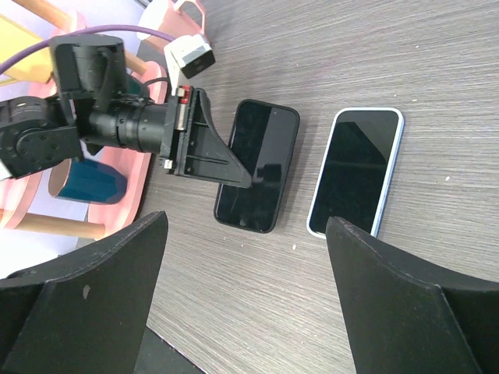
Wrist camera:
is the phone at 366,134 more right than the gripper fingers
yes

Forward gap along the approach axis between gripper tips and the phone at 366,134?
17.2 cm

